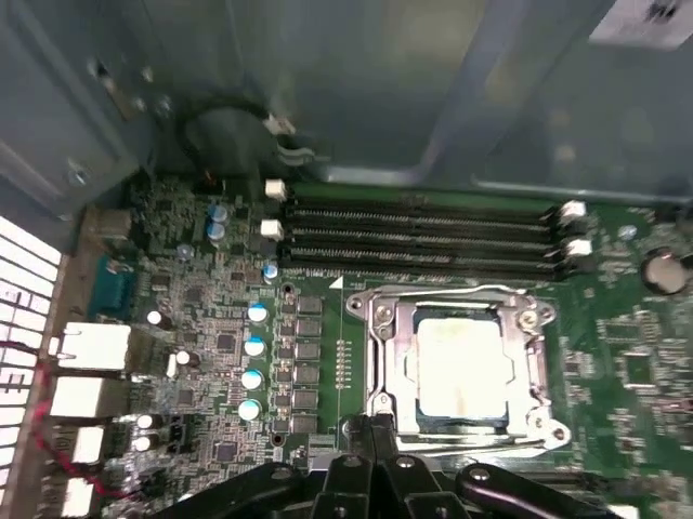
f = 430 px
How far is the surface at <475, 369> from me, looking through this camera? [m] 0.194
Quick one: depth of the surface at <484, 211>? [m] 0.226
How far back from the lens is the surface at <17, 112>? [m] 0.112
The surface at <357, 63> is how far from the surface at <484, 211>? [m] 0.111
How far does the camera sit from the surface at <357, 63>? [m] 0.151
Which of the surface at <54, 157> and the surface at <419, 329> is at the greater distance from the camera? surface at <419, 329>
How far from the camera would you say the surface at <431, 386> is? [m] 0.190
